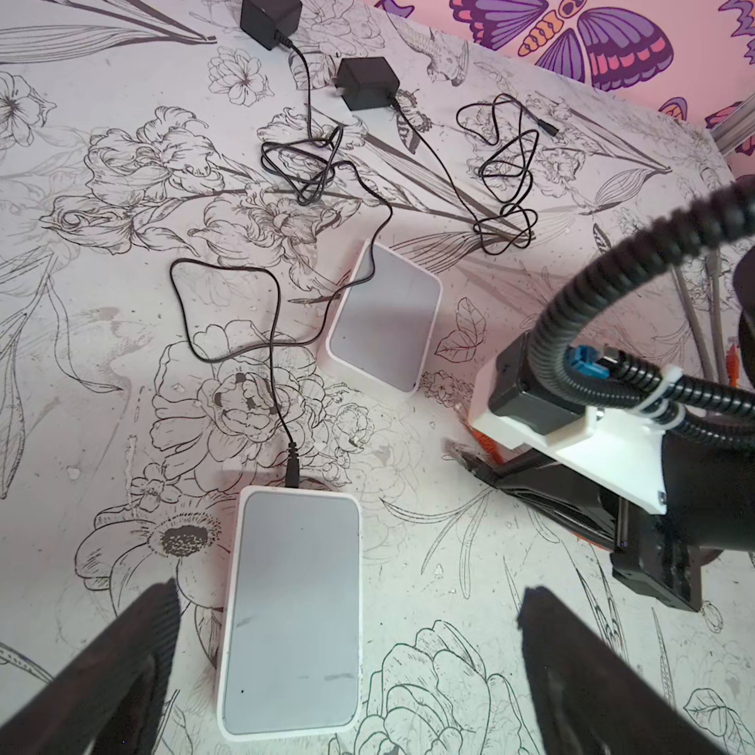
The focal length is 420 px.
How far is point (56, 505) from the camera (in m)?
0.213
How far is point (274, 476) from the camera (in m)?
0.254
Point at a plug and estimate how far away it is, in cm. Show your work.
Pixel: (366, 80)
Edges: (336, 85), (399, 82)
Span in the image = sqrt((399 - 336)^2 + (85 - 82)^2) = 63 px
True span ≈ 5.9 cm
Depth = focal length * true span / span in the image = 420 * 5.9 / 63 = 39.3 cm
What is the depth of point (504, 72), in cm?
53.0
